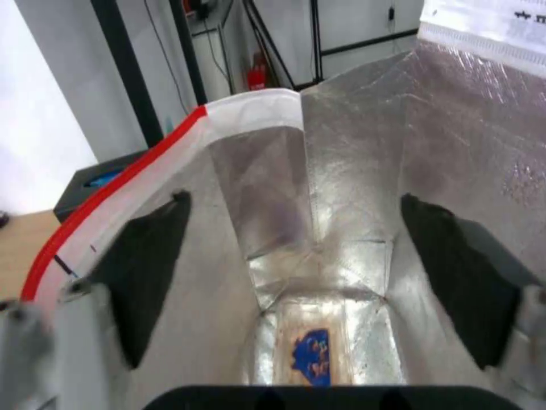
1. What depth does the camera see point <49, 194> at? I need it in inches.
Maybe 30.5 in.
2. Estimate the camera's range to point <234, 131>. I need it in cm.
Maybe 27.1 cm.
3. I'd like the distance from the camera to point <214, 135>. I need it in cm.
I'd estimate 26.6 cm.
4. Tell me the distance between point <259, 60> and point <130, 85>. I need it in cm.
It comes to 237.4 cm.
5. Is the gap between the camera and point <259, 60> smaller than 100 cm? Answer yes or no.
No.
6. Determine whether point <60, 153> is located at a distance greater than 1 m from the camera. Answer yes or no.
No.
